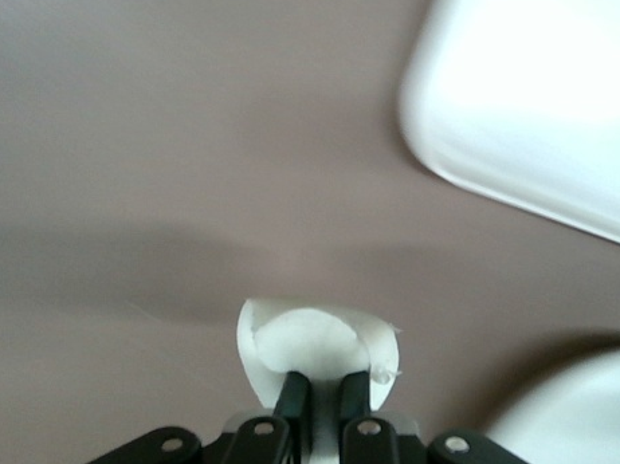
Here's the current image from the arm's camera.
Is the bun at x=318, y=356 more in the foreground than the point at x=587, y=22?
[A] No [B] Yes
B
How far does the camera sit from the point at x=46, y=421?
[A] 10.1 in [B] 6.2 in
A
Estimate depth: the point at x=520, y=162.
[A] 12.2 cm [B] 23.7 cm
B
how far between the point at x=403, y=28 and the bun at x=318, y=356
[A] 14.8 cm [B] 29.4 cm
A
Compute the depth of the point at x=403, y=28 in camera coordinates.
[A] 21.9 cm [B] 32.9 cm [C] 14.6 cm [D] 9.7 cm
A
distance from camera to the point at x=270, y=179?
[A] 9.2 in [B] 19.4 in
A
